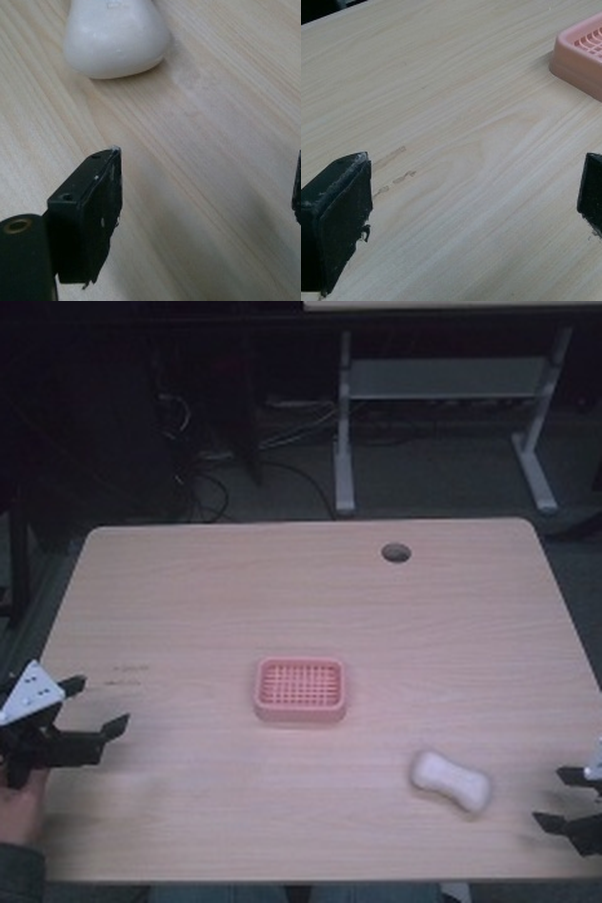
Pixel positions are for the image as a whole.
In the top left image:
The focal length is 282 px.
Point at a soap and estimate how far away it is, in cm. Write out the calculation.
Location: (115, 30)
Opposite edges: (65, 34), (170, 34)
Size in pixels = 170 - 65 = 105 px
Actual size: about 5.0 cm
Depth = focal length * actual size / size in pixels = 282 * 5.0 / 105 = 13.4 cm
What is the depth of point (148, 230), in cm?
12.5
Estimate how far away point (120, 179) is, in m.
0.095
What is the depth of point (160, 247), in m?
0.123
